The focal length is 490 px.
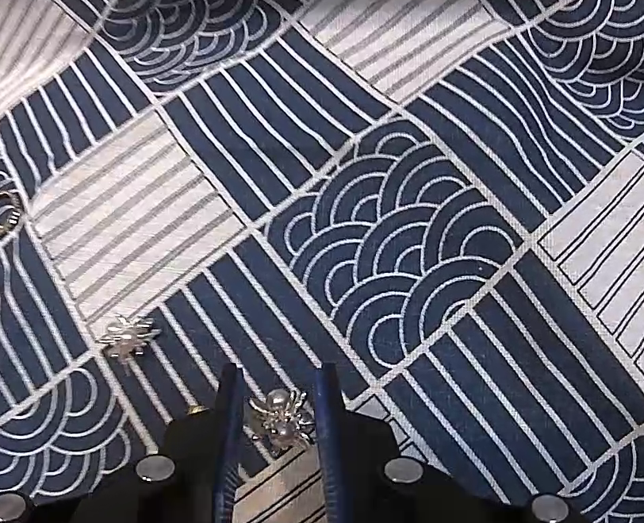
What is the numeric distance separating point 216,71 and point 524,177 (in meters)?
0.138

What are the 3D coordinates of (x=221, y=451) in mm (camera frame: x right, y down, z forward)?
(-19, 36, 87)

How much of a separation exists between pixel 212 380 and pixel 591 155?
0.547ft

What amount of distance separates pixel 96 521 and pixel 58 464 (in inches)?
4.44

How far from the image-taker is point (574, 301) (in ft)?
0.482

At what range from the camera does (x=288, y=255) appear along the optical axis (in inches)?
6.95

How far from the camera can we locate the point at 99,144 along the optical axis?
0.643ft

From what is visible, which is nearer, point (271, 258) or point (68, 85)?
point (271, 258)

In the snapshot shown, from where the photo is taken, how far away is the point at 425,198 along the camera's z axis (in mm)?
173

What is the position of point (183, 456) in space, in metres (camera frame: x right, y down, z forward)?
(-0.026, 0.037, 0.085)

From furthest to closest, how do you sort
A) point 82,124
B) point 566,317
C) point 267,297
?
point 82,124 → point 267,297 → point 566,317

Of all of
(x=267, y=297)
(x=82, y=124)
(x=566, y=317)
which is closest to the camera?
(x=566, y=317)

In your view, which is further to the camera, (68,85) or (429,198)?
(68,85)

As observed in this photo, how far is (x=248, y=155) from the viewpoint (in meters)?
0.191

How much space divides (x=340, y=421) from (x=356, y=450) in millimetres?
11

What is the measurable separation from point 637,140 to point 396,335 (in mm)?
132

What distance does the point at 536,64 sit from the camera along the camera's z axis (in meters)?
0.187

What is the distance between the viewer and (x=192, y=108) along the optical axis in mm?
198

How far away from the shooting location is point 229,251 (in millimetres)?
178

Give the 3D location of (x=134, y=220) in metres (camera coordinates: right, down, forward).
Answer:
(-0.074, -0.016, 0.184)

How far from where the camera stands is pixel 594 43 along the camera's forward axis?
0.594 feet

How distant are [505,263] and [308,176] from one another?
0.262ft

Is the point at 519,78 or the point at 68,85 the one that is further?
the point at 68,85
